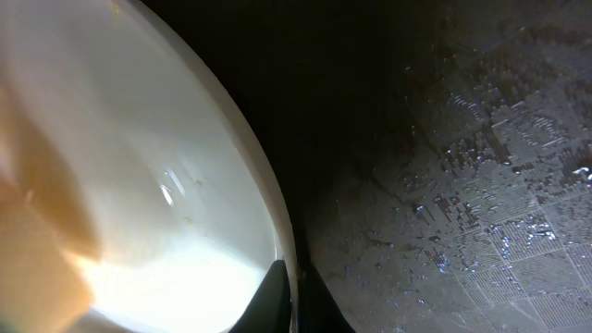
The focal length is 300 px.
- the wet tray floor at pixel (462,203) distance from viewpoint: 8 cm
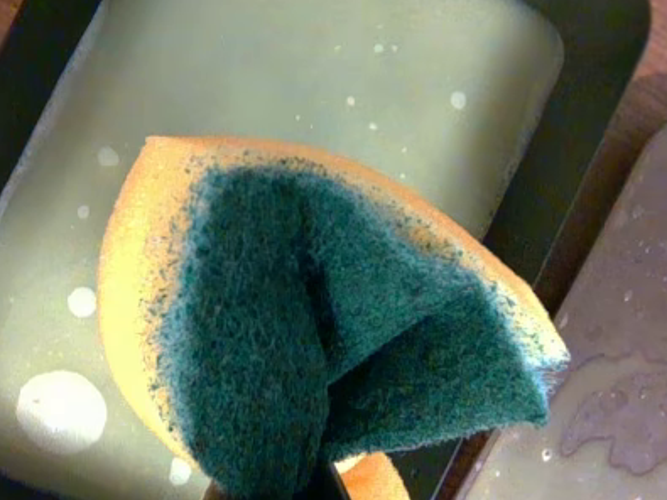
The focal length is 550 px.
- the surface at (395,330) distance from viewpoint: 8 cm
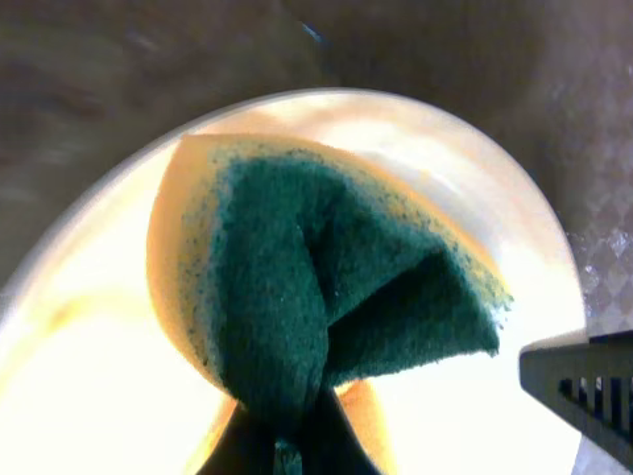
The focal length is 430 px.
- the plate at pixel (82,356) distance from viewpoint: 11 cm
